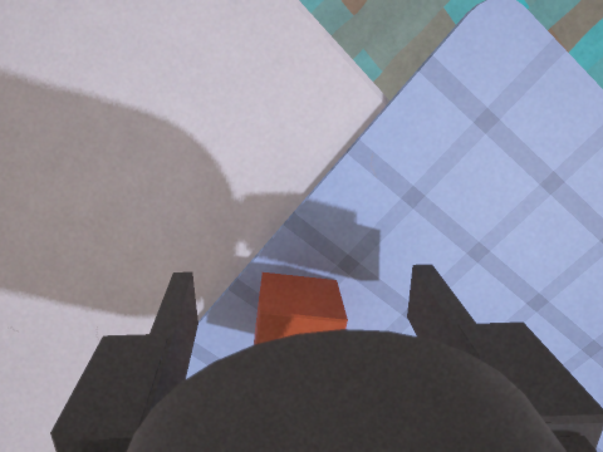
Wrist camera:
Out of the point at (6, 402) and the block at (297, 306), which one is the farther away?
The point at (6, 402)
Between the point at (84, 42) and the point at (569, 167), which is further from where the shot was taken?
The point at (569, 167)
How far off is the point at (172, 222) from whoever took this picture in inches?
6.1 inches
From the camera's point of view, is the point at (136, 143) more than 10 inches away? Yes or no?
No
